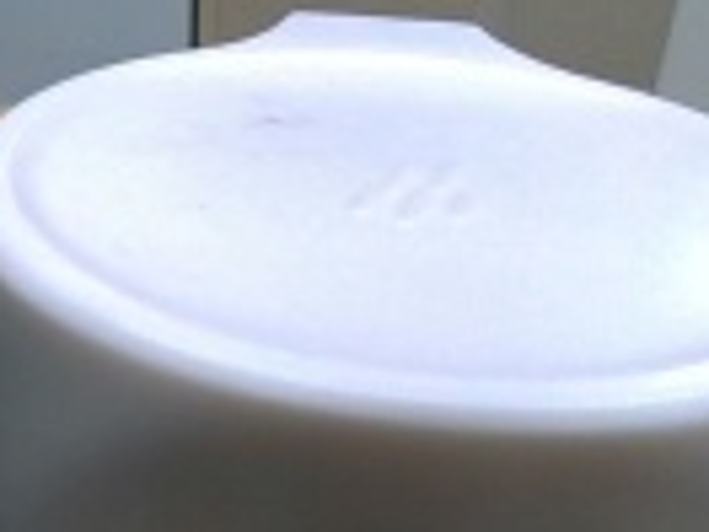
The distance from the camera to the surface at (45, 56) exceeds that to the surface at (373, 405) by 1.44 meters.
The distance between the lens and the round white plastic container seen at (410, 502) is 0.06 meters.
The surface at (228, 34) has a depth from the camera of 1.53 meters.
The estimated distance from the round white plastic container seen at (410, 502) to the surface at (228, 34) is 1.52 meters.
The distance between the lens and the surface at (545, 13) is 1.53 meters.
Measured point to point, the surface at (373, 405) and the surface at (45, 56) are 1.52 meters apart.
